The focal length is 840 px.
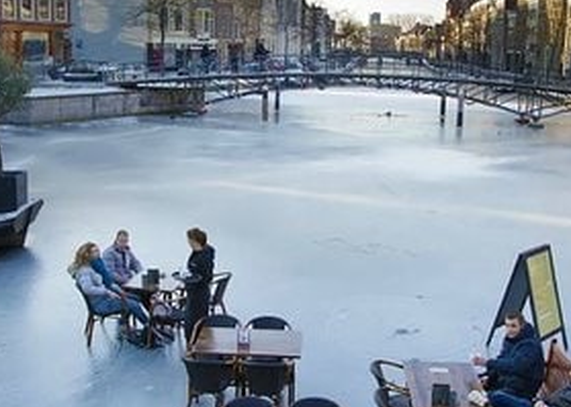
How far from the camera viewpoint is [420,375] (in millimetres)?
7417

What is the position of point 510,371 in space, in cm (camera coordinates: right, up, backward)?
(201, -150, -755)

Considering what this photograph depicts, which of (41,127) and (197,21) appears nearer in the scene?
(41,127)

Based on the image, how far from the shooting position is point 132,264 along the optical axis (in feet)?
35.9

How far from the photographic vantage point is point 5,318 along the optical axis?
1097 centimetres

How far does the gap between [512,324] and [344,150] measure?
2364 cm

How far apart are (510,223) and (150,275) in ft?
32.2

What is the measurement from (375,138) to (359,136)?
1.04m

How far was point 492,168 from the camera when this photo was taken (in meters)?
26.7

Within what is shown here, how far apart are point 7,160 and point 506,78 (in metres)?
41.3

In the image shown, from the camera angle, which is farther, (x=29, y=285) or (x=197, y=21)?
(x=197, y=21)

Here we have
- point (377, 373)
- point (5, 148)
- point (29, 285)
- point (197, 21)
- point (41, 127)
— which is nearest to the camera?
point (377, 373)

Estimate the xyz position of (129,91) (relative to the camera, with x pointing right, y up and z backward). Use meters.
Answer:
(-8.06, 5.83, -43.73)

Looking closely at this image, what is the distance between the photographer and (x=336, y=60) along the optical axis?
244ft

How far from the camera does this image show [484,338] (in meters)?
10.6

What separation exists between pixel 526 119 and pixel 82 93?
72.7ft

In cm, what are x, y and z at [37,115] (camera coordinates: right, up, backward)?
(-1045, 371, -3561)

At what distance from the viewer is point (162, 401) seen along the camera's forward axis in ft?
27.5

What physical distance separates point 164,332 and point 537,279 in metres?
4.35

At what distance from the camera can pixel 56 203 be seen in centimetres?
1907

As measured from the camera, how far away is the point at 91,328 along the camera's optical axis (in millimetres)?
10140

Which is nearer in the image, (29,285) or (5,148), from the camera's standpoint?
(29,285)

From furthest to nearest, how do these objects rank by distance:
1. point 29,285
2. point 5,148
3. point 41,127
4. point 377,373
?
point 41,127, point 5,148, point 29,285, point 377,373
